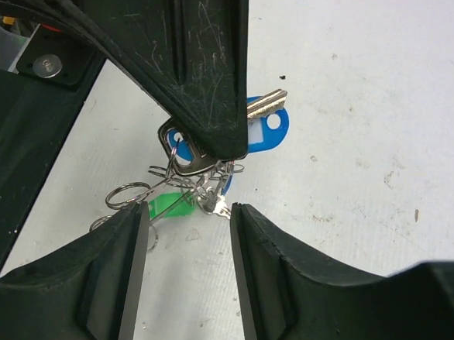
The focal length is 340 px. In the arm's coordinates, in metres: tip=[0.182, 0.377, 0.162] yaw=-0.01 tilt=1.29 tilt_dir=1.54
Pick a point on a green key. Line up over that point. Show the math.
Green key: at (173, 206)
Spot straight below the gripper: (179, 264)
Offset right in the image ≈ -0.006 m
Offset up in the image ≈ 0.050 m
Image right, in the arm's axes = (cos(yaw), sin(yaw)) = (cos(-0.01), sin(-0.01)) = (1.000, -0.010)
Image up, in the arm's axes = (-sin(yaw), cos(yaw)) = (0.010, 1.000)
Move = offset right · image right + offset up · image up = -0.006 · (1.000, -0.010) + 0.050 · (0.010, 1.000) = (-0.005, 0.050) m
Target = tip + move = (0.182, 0.377) + (-0.005, 0.050) = (0.177, 0.427) m
Distance to move = √((-0.005)² + 0.050²) = 0.050 m
Lined up before moving (within 0.02 m)? 0.050 ≥ 0.02, so no
